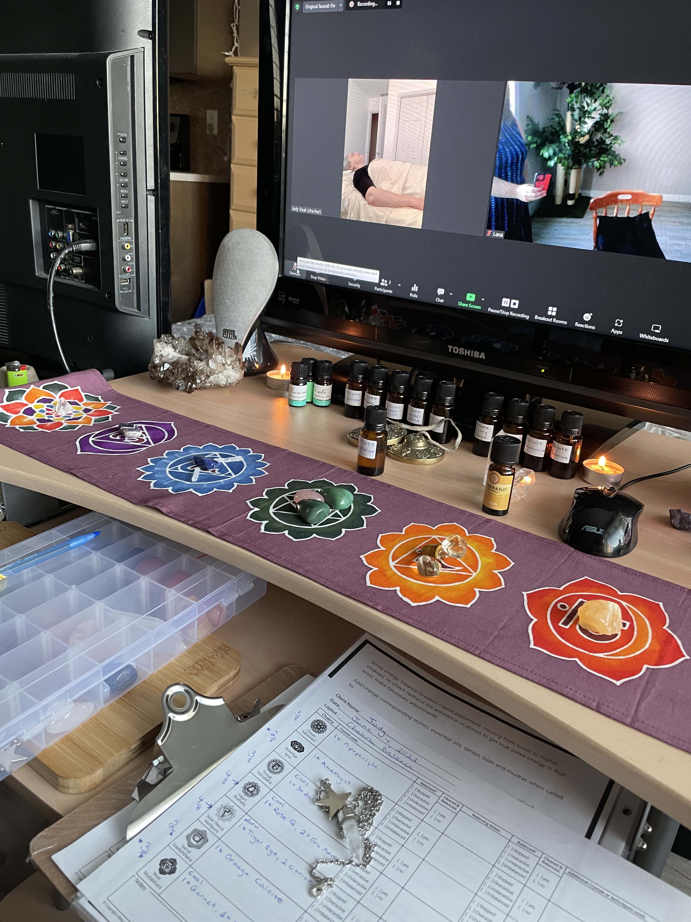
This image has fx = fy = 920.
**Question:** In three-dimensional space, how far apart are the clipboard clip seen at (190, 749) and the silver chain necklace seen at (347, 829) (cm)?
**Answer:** roughly 12.3 centimetres

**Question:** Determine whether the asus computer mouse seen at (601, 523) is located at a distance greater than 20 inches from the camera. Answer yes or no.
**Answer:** Yes

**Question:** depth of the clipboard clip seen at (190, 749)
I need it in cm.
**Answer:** 64.9 centimetres from the camera.

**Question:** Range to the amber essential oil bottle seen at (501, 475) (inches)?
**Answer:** It's about 29.9 inches away.

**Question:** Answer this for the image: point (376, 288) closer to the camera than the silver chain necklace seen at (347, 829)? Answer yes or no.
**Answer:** No

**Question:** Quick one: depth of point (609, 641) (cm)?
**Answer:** Roughly 62.4 centimetres from the viewpoint.

